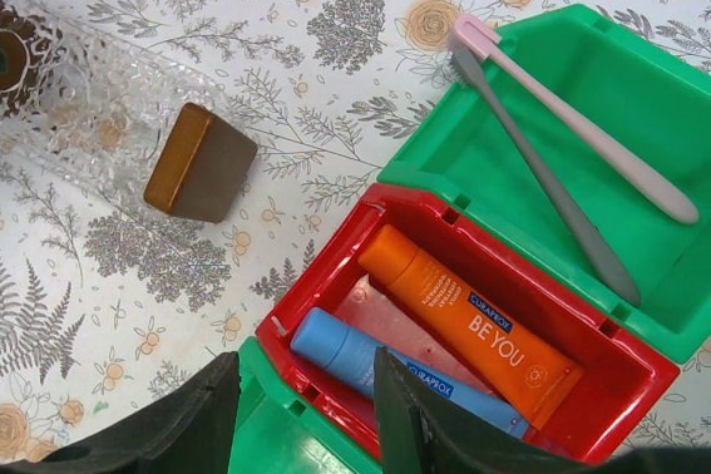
Operator: From the TCP, which is closer: the orange tube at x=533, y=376 or the grey toothbrush?
[A] the orange tube
[B] the grey toothbrush
Robot: A
